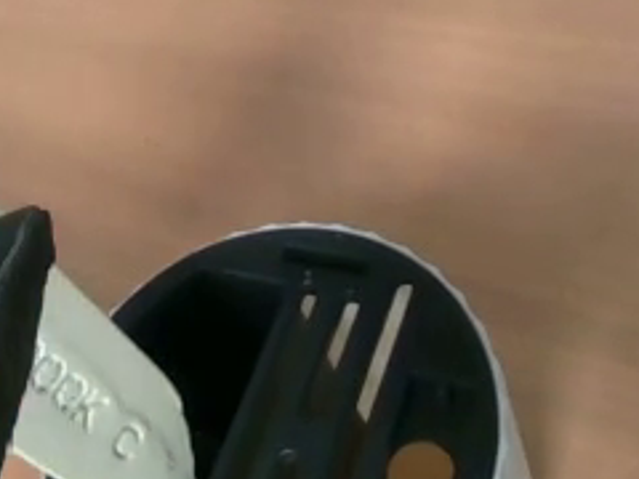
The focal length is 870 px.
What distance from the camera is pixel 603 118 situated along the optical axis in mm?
537

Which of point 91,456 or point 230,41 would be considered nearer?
point 91,456

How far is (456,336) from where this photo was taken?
10.28 inches

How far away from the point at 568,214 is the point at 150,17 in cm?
40.2

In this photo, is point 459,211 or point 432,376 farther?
point 459,211

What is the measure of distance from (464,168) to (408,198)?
0.130 feet

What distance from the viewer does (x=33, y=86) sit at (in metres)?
0.72

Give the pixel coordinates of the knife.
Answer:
(97, 427)

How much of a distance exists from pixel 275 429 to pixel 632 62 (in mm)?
400

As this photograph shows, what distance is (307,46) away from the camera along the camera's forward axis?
652 mm

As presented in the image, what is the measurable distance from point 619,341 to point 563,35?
0.23m

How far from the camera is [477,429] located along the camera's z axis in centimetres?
24.4

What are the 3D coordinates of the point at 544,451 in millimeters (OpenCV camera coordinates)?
(112, 106, 432)

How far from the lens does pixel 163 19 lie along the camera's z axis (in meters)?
0.72

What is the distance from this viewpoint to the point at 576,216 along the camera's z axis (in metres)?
0.50

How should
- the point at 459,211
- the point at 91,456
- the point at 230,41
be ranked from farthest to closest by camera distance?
1. the point at 230,41
2. the point at 459,211
3. the point at 91,456

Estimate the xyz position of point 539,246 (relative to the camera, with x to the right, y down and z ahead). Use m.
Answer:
(0.125, 0.004, 0.497)

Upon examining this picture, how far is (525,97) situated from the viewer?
564mm
